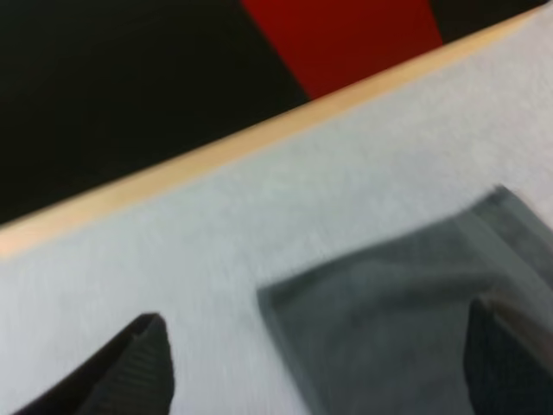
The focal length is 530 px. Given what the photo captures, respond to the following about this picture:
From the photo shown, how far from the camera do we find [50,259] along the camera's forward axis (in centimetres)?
54.4

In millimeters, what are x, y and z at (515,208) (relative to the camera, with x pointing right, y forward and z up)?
(218, 509, 8)

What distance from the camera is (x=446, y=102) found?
23.72 inches

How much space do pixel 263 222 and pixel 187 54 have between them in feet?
1.241

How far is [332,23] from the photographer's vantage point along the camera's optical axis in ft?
2.793

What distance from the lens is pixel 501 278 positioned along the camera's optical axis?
46.9 cm

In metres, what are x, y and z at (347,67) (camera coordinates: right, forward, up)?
(0.105, 0.935, 0.265)

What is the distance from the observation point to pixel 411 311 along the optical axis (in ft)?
1.515

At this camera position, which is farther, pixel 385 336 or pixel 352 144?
pixel 352 144

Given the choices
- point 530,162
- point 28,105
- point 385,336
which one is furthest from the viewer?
point 28,105

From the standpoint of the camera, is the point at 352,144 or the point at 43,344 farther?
the point at 352,144

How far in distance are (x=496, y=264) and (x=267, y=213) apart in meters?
0.225

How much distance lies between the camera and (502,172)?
0.536m

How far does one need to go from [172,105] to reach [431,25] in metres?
0.474

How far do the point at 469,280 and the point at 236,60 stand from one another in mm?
534

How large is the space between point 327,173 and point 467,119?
0.546 feet

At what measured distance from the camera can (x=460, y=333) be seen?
1.460 ft

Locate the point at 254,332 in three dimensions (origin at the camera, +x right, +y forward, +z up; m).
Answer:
(-0.030, 0.468, -0.103)

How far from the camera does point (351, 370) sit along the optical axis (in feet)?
1.437

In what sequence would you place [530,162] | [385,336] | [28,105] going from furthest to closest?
1. [28,105]
2. [530,162]
3. [385,336]

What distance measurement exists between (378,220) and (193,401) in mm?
239

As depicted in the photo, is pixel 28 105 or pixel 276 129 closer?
pixel 276 129

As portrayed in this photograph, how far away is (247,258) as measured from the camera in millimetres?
515
